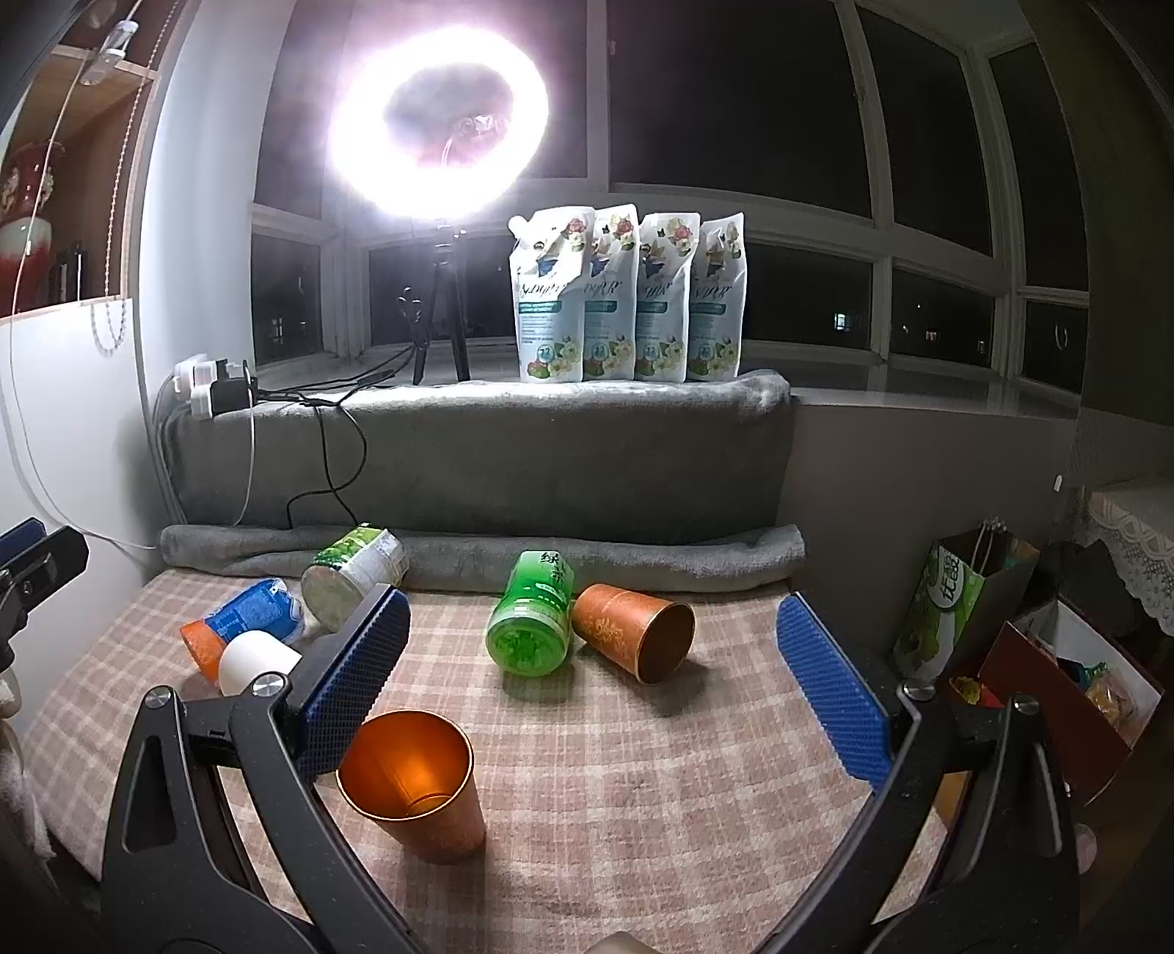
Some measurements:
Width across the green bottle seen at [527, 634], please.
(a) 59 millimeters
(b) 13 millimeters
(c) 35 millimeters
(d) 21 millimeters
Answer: a
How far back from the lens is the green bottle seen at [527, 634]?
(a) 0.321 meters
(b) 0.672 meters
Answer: a
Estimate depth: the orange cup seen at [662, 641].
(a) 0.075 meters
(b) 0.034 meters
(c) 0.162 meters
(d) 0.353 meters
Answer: d
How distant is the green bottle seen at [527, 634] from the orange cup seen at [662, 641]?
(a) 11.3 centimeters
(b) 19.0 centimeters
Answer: a
